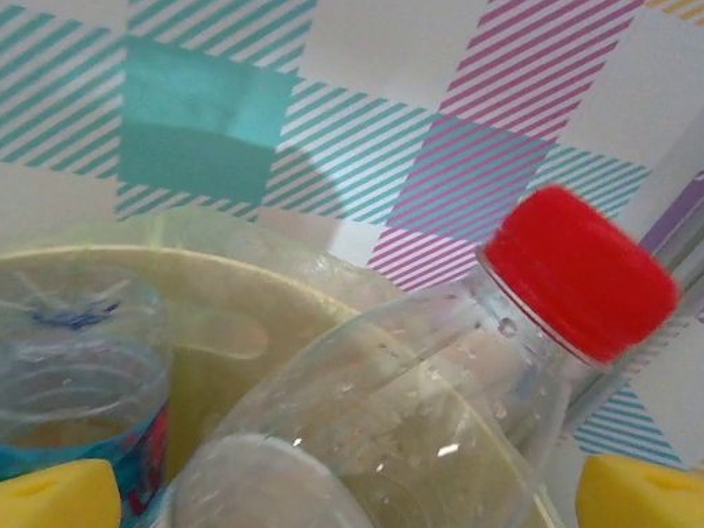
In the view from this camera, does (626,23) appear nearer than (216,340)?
No

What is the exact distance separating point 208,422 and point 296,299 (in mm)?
92

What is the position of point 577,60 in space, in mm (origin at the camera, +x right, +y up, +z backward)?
(132, 118, -318)

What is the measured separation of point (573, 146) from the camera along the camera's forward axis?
14.19 inches

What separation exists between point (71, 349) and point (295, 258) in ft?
0.315

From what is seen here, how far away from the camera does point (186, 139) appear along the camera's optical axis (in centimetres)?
30.7

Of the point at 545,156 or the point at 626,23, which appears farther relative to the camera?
the point at 545,156

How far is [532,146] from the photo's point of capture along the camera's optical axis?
354 mm

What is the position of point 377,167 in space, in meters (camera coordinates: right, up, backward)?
(0.016, 0.061, -0.343)

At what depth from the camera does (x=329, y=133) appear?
32.1cm

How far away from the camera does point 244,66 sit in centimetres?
28.5

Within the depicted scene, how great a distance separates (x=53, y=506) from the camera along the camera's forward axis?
0.072 metres

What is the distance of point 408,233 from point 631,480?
0.312 m

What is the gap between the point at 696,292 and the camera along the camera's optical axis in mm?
439

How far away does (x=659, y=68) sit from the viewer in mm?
332

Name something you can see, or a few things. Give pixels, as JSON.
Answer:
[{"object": "blue label", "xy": [62, 463]}, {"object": "red cap", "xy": [581, 276]}]

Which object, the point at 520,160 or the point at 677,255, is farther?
the point at 677,255

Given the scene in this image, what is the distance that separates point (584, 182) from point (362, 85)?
18.2cm
